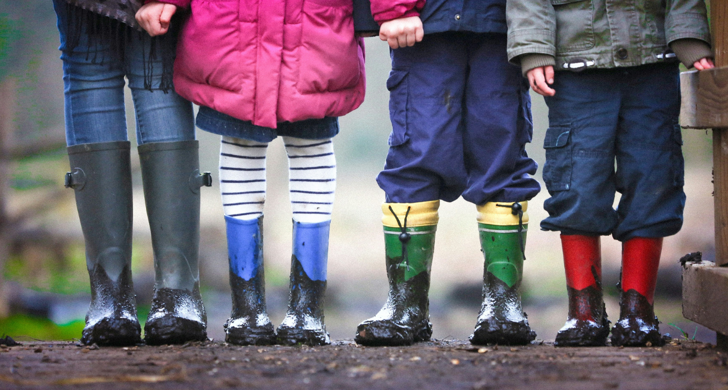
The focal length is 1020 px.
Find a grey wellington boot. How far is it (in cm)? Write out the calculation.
Position in the image: (106, 239)
Edge pixels: (97, 142), (115, 345)
Span in pixels = sqrt((115 - 97)^2 + (345 - 142)^2) = 204 px
True span: about 34.7 cm
Distance from the camera = focal length * true span / span in pixels = 1020 * 34.7 / 204 = 173.5 cm
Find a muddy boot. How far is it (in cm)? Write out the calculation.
Position in the image: (173, 240)
Edge pixels: (170, 142), (177, 342)
Span in pixels = sqrt((177 - 170)^2 + (342 - 142)^2) = 200 px
True span: about 34.4 cm
Distance from the camera = focal length * true span / span in pixels = 1020 * 34.4 / 200 = 175.4 cm
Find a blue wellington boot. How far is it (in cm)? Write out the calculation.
Position in the image: (248, 285)
Edge pixels: (242, 220), (250, 344)
Span in pixels = sqrt((250 - 242)^2 + (344 - 220)^2) = 124 px
True span: about 21.3 cm
Distance from the camera = focal length * true span / span in pixels = 1020 * 21.3 / 124 = 175.2 cm
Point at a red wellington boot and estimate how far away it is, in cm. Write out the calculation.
Position in the image: (583, 292)
Edge pixels: (581, 235), (585, 345)
Span in pixels = sqrt((585 - 581)^2 + (345 - 235)^2) = 110 px
True span: about 18.2 cm
Distance from the camera = focal length * true span / span in pixels = 1020 * 18.2 / 110 = 168.8 cm
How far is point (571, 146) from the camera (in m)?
1.71
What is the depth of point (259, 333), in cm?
171.6
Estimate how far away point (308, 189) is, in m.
1.79
